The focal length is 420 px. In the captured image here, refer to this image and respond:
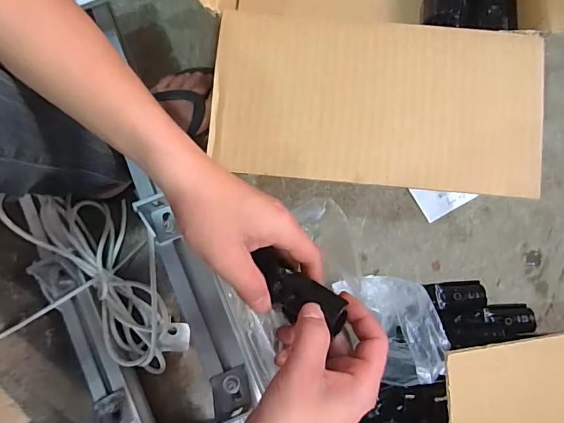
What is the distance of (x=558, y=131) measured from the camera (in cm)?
59.8

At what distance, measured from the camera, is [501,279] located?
557mm

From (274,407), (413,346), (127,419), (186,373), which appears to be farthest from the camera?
(186,373)

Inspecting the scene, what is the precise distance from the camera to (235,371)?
409 mm

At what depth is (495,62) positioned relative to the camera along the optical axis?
1.061 ft

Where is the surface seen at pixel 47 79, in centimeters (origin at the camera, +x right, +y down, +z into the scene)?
(-15.1, -8.6, 28.6)

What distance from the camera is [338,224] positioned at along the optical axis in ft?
1.854

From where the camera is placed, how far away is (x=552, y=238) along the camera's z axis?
560 millimetres

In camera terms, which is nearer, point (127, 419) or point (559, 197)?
point (127, 419)

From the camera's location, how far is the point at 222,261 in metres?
0.294

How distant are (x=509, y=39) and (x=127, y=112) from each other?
295 mm

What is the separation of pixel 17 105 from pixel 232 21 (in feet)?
0.550

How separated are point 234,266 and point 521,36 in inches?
11.37

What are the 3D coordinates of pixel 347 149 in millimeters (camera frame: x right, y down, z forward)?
(52, -49, 329)

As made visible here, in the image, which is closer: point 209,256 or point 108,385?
point 209,256

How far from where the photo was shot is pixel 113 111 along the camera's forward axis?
284 mm

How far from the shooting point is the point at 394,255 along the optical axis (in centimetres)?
57.2

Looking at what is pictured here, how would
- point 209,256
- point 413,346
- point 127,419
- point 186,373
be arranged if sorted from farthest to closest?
point 186,373 > point 127,419 > point 413,346 > point 209,256

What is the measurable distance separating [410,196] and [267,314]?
0.257 m

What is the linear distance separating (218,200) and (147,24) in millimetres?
489

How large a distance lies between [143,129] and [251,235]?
3.98 inches

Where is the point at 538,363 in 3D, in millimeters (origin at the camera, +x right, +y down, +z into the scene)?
(223, 132, 354)
